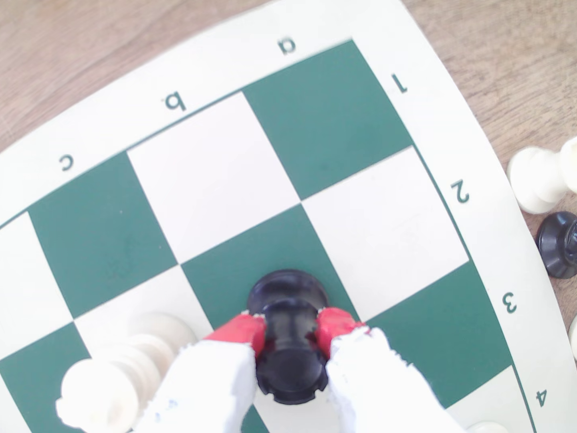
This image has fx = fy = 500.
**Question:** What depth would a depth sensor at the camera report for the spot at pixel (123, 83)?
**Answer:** Roughly 13.8cm.

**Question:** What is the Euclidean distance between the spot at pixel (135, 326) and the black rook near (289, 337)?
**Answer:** Close to 4.8cm.

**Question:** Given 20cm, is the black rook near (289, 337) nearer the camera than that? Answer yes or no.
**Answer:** yes

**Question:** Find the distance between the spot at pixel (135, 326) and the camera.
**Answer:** Somewhere near 12.8cm.

